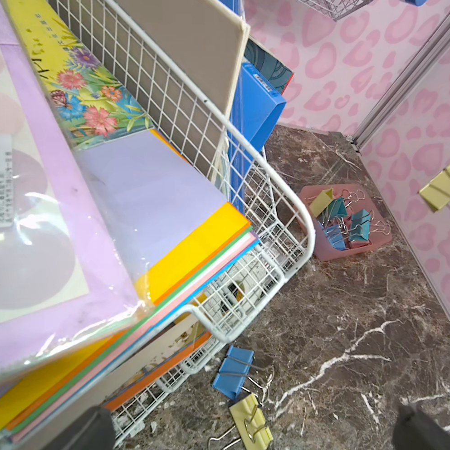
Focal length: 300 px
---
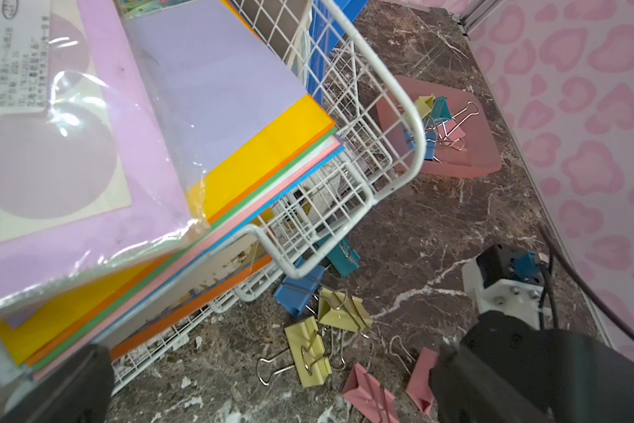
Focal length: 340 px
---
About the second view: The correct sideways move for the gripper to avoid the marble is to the right.
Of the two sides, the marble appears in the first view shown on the right.
